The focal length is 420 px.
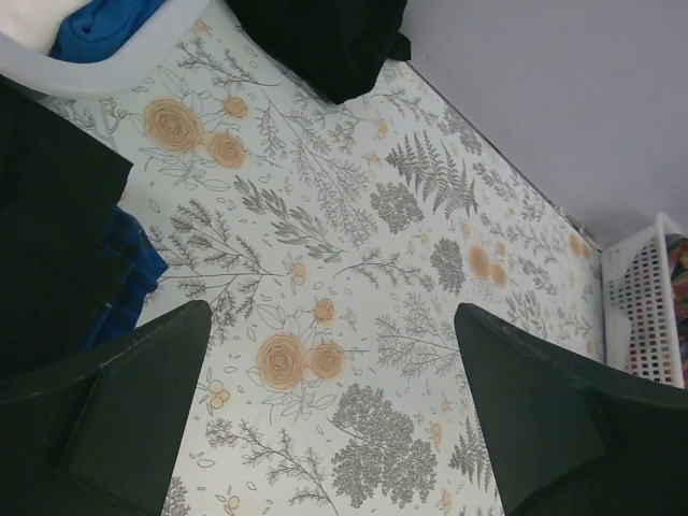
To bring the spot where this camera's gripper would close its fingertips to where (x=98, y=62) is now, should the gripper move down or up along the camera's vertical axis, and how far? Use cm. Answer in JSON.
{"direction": "up", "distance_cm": 9.6}

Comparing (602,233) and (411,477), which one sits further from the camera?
(602,233)

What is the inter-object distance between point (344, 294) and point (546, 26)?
365mm

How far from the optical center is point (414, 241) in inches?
16.72

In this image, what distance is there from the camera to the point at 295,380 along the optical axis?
307mm

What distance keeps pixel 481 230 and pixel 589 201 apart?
0.979 ft

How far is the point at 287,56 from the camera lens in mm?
356

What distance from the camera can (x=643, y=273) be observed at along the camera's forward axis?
641mm

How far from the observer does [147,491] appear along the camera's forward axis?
0.10 metres

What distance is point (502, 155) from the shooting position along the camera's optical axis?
0.59 m

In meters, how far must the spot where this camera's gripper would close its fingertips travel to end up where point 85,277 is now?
0.11

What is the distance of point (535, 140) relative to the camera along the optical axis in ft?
1.93

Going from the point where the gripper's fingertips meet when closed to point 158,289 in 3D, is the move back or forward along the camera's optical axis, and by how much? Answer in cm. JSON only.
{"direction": "forward", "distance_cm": 11.1}

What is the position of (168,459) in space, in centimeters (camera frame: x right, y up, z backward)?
(-4.6, -5.5, -11.6)

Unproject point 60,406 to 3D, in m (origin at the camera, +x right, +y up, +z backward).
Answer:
(-0.047, -0.025, -0.071)

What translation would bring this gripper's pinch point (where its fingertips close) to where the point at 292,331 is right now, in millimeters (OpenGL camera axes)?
(-30, -34, -165)

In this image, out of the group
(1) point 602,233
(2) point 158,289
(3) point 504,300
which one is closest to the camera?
(2) point 158,289

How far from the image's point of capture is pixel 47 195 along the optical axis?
184mm

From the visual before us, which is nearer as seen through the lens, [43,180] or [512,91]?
[43,180]

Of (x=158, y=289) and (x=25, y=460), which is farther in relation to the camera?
(x=158, y=289)

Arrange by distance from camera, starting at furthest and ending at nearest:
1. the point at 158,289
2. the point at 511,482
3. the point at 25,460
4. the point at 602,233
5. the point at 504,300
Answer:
the point at 602,233 → the point at 504,300 → the point at 158,289 → the point at 511,482 → the point at 25,460

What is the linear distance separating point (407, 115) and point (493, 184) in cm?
16.6

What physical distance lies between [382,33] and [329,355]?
0.978 feet

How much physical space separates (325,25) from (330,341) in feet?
0.85

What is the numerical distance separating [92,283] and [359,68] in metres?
0.28

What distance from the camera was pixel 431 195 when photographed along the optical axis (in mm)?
461

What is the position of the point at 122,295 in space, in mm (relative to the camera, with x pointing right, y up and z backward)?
(-101, -16, -199)
